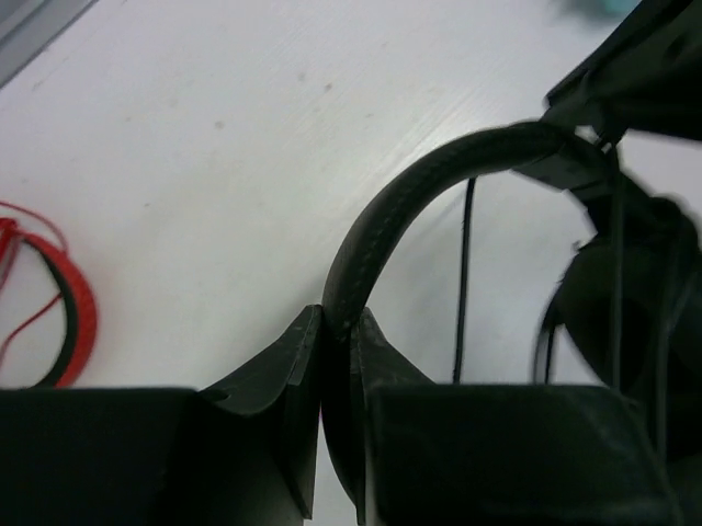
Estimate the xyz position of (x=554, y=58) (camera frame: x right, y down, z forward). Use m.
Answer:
(0.201, -0.211, 0.426)

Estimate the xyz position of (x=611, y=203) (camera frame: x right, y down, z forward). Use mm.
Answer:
(101, -26, 167)

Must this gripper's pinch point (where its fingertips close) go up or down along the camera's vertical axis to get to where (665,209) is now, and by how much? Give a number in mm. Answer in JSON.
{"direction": "up", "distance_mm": 39}

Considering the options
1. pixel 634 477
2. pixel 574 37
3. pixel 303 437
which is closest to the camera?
pixel 634 477

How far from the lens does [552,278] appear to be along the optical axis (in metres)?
0.415

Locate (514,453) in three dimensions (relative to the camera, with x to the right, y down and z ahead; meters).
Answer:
(0.012, 0.014, 0.032)

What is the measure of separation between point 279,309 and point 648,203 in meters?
0.299

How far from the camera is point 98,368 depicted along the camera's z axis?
0.377 metres

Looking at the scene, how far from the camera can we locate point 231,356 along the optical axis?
387mm

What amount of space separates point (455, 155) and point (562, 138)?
0.144 ft

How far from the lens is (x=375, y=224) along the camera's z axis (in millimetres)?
127

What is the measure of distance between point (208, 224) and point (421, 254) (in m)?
0.199

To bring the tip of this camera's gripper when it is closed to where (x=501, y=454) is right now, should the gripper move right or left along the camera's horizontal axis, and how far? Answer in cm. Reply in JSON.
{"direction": "right", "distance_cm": 1.7}

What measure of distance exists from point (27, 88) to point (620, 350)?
0.494 meters

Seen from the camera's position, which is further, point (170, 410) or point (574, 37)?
point (574, 37)

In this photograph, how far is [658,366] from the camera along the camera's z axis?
0.164m

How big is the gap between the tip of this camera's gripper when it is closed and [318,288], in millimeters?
249

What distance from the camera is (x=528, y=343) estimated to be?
411 millimetres

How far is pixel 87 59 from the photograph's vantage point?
387 mm

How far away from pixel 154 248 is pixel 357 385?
356 millimetres

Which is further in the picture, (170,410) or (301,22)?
(301,22)

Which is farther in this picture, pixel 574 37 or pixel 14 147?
pixel 574 37

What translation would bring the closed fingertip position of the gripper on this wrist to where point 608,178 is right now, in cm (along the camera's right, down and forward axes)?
(10.2, -5.1, 1.0)

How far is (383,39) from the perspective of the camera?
0.412 metres

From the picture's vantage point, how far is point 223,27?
40.0 cm

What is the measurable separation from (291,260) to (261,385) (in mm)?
318

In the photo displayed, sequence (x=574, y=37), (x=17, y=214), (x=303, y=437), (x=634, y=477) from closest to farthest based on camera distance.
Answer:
(x=634, y=477) → (x=303, y=437) → (x=17, y=214) → (x=574, y=37)
